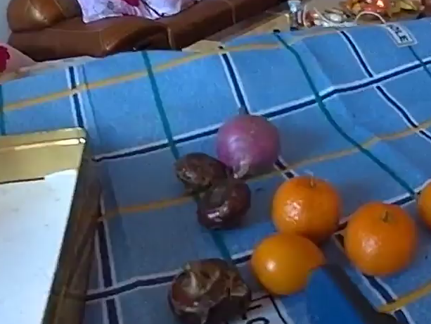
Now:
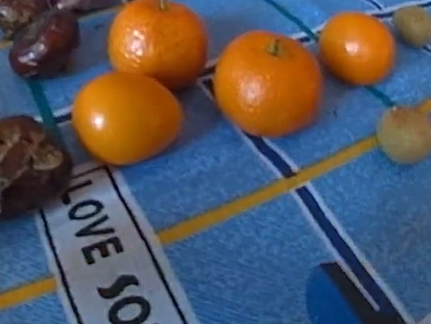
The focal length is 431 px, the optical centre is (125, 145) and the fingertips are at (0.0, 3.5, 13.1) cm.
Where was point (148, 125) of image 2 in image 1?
[302, 269]
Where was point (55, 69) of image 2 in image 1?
[232, 224]
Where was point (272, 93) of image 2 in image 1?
[382, 248]
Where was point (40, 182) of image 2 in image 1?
[233, 304]
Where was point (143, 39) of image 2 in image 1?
[299, 208]
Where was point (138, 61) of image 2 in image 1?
[295, 224]
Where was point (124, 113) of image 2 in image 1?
[287, 262]
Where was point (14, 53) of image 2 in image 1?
[202, 210]
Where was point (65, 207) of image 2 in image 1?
[243, 321]
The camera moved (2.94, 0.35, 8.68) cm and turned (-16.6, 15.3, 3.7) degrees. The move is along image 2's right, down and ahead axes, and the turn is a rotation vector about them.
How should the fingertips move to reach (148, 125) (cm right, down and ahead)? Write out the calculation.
Match in image 1: (302, 269)
Lens distortion: too large to triangulate
Estimated depth ≈ 15.7 cm
Right of the camera = (x - centre x) · depth / focal length = (148 - 125) · 15.7 / 431 = 0.8 cm
Down from the camera = (y - centre y) · depth / focal length = (125 - 145) · 15.7 / 431 = -0.7 cm
From the fingertips = (right, down, depth) - fingertips = (0.8, -0.7, 15.7) - (0.0, 3.5, 13.1) = (0.8, -4.2, 2.6) cm
Between the fingers? no
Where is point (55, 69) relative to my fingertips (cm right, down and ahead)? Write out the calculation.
Match in image 1: (232, 224)
Lens distortion: too large to triangulate
Estimated depth ≈ 20.4 cm
Right of the camera = (x - centre x) · depth / focal length = (55 - 125) · 20.4 / 431 = -3.3 cm
Down from the camera = (y - centre y) · depth / focal length = (69 - 145) · 20.4 / 431 = -3.6 cm
From the fingertips = (right, down, depth) - fingertips = (-3.3, -3.6, 20.4) - (0.0, 3.5, 13.1) = (-3.3, -7.1, 7.3) cm
Between the fingers? no
